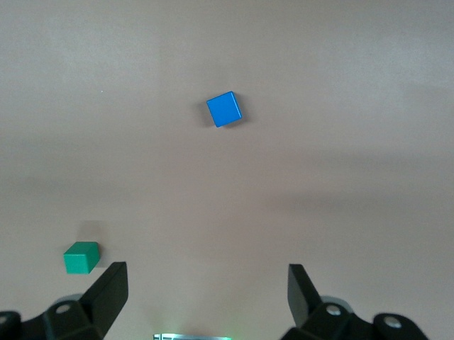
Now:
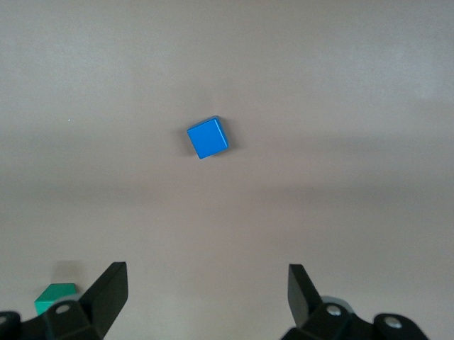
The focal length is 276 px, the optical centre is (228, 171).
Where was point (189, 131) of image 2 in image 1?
[208, 102]
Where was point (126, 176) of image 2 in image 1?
[149, 144]
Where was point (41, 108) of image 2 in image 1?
[77, 80]
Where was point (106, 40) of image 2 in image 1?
[138, 21]
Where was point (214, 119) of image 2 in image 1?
[230, 92]
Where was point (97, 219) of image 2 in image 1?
[121, 182]
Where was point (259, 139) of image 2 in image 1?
[268, 114]
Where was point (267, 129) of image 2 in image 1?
[276, 105]
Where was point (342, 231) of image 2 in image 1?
[341, 202]
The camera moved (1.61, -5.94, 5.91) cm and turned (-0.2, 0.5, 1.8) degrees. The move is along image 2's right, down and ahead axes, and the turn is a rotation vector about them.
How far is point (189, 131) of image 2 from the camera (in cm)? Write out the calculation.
Match in image 1: (208, 102)
Lens distortion: small
Corrected for the turn = (208, 102) rotated by (0.2, -0.5, -1.8) degrees = (203, 102)
Shift in y = 102 - 131 = -29 px
Pixels from centre = 102 - 171 = -69 px
Depth = (focal length * move down - pixels from centre * move ahead) / shift = (276 * (-5.94) - (-69) * 5.91) / (-29) = (-1639.44 - (-407.79)) / (-29) = -1231.65 / (-29) = 42.5 cm
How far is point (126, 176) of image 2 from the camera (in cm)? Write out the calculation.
Match in image 1: (149, 144)
Lens distortion: small
Corrected for the turn = (149, 144) rotated by (0.2, -0.5, -1.8) degrees = (146, 145)
Shift in y = 145 - 176 = -31 px
Pixels from centre = 145 - 171 = -26 px
Depth = (focal length * move down - pixels from centre * move ahead) / shift = (276 * (-5.94) - (-26) * 5.91) / (-31) = (-1639.44 - (-153.66)) / (-31) = -1485.78 / (-31) = 47.9 cm
